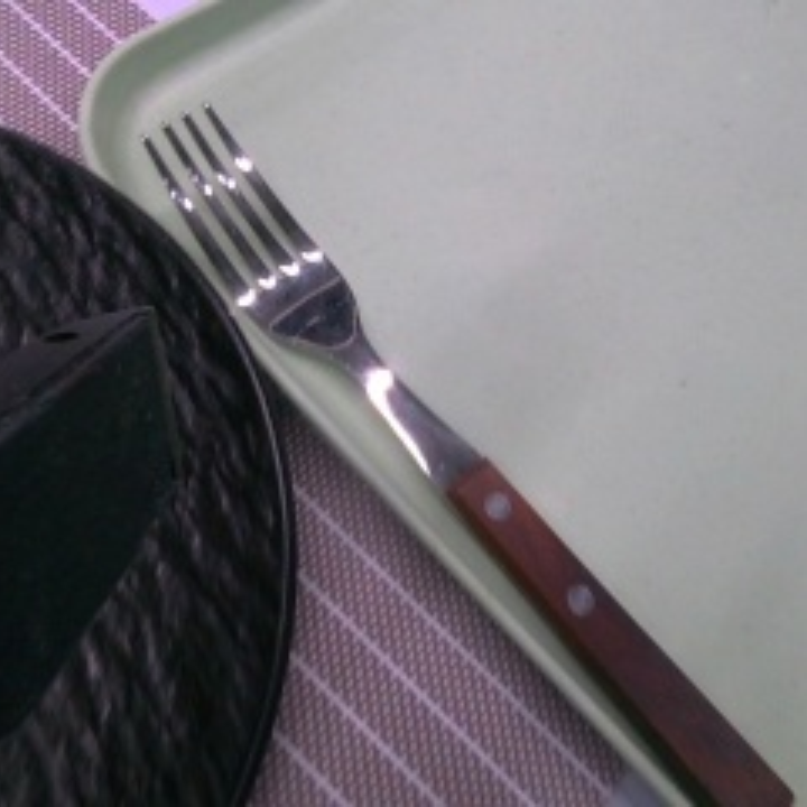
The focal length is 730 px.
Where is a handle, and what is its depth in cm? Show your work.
Position in the image: (724, 775)
Endpoints: (590, 670), (637, 627)
Size in the image = sqrt((637 - 590)^2 + (670 - 627)^2) = 64 px
True size ≈ 1.4 cm
Distance = focal length * true size / size in the image = 730 * 1.4 / 64 = 16.0 cm
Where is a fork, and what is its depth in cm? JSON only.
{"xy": [277, 277], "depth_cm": 17.7}
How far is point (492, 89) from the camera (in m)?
0.21
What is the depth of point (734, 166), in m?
0.22
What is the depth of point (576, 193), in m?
0.20
